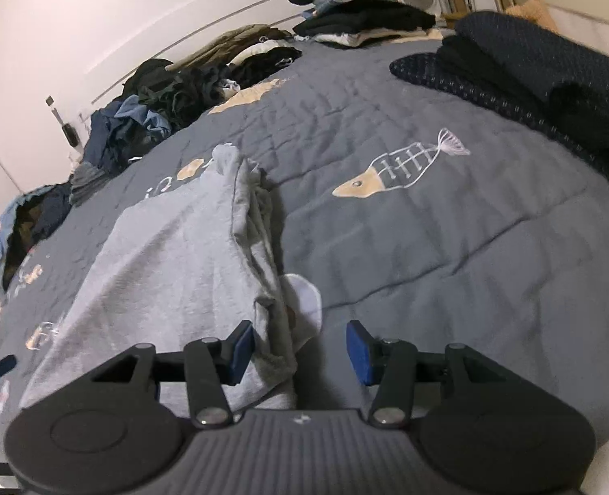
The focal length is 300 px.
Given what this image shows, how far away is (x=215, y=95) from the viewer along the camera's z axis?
0.780 meters

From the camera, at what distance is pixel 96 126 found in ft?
2.449

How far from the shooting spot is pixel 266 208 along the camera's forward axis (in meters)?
0.281

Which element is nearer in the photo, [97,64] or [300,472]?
[300,472]

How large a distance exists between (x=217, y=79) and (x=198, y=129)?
0.248m

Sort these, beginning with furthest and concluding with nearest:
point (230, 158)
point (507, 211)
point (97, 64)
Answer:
point (97, 64) → point (230, 158) → point (507, 211)

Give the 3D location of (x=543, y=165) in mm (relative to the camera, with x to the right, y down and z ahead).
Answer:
(208, -73, 196)

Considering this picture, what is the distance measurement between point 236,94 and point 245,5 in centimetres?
98.3

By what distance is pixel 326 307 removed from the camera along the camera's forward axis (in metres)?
0.200

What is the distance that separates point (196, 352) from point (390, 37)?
3.267ft

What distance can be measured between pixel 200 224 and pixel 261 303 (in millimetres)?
94

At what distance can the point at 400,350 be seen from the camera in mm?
91

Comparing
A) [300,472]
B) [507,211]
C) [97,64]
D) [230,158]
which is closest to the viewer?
[300,472]

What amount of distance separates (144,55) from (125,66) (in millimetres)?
142

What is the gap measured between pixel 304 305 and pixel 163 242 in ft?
0.395

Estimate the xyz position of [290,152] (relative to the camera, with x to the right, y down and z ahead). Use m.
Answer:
(-0.017, -0.122, 0.376)

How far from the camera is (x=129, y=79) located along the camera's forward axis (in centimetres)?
128.6

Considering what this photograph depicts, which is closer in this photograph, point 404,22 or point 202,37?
point 404,22

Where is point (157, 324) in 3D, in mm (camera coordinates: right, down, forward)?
(-93, 49, 172)

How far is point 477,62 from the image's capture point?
29.9cm

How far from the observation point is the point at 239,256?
0.182 metres

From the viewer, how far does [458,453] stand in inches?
1.50

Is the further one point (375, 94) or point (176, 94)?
point (176, 94)
